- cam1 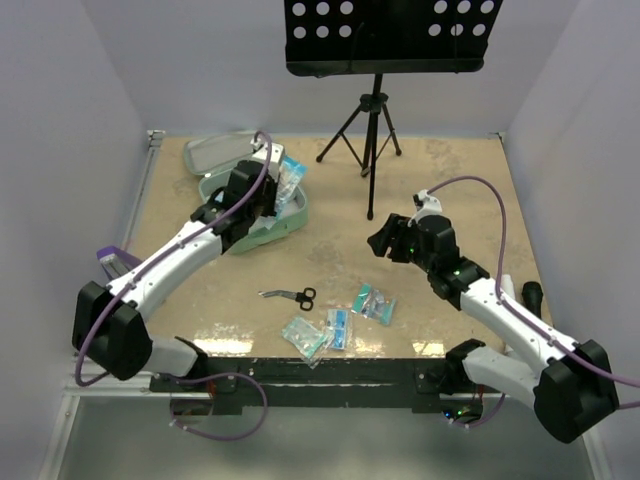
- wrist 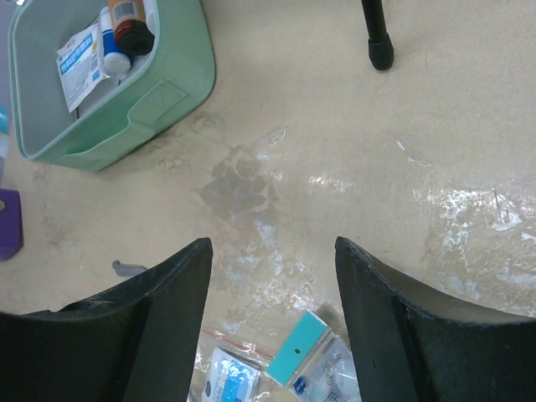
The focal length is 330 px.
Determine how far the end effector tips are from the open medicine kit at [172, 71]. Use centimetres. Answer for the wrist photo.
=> roughly 23.2cm
